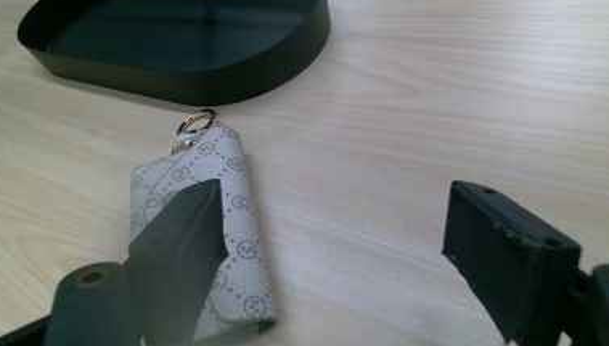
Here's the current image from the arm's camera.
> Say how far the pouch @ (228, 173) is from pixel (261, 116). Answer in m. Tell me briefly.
Close to 0.065 meters.
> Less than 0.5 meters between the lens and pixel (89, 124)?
yep
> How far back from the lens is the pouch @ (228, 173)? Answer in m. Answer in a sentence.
I'd say 0.171 meters.
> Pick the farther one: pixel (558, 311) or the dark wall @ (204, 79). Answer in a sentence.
It's the dark wall @ (204, 79).
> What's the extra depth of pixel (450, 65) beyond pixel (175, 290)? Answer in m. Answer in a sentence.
I'd say 0.151 meters.
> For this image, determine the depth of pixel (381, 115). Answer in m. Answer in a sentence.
Pixel (381, 115) sits about 0.206 meters away.
